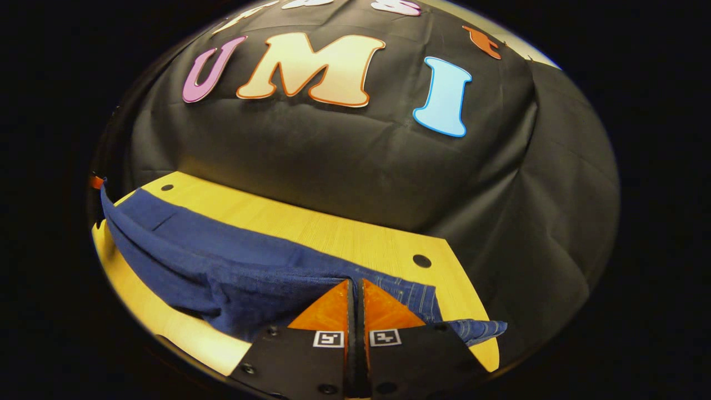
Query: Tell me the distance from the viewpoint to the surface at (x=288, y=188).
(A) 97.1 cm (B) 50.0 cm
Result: B
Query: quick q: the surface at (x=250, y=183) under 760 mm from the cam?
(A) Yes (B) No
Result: A
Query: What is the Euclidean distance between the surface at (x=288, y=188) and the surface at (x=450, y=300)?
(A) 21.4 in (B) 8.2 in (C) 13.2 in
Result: A
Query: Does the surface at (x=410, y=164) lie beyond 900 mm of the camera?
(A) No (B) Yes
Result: A
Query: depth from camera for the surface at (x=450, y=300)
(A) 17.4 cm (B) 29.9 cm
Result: B
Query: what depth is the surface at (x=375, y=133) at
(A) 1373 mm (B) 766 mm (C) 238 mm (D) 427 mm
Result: D
